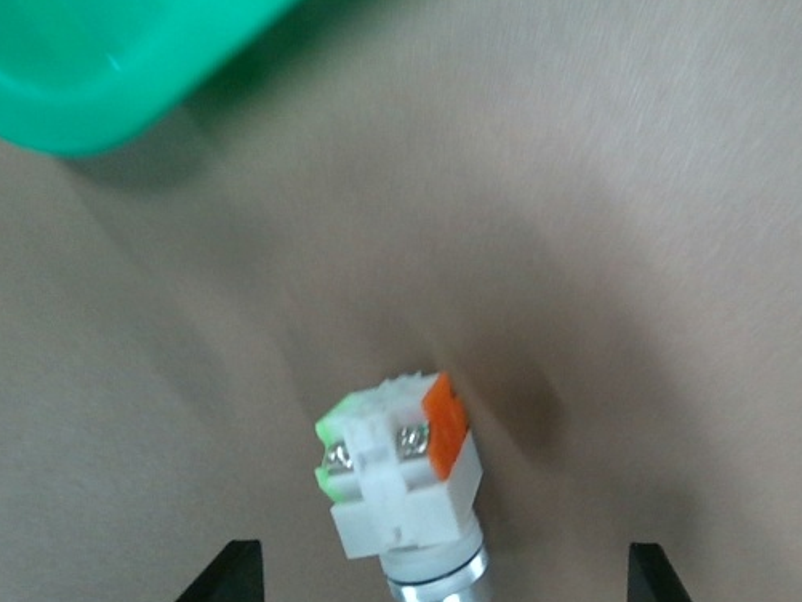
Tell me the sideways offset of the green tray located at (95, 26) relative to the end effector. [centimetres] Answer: left: 9.0 centimetres
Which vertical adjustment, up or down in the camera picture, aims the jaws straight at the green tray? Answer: up
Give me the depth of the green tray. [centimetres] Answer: approximately 15.8 centimetres
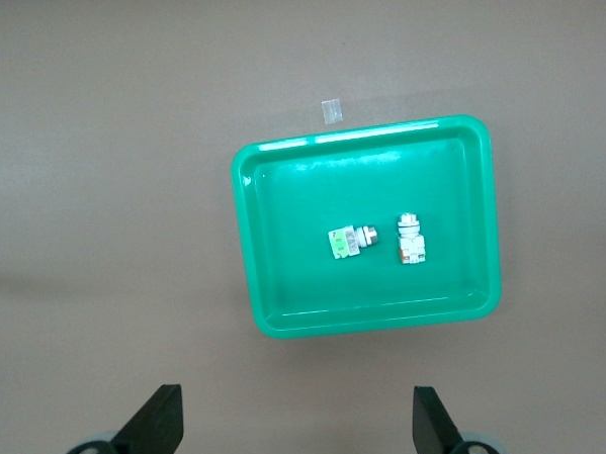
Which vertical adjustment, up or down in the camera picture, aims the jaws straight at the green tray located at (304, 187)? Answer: up
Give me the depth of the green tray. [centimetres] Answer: approximately 53.3 centimetres
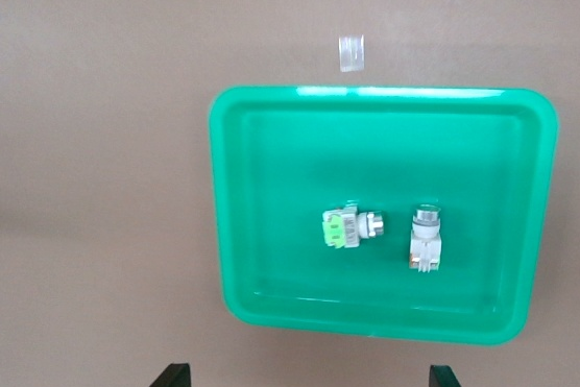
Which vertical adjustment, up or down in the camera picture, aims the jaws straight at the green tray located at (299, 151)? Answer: up
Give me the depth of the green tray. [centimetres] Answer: approximately 43.6 centimetres
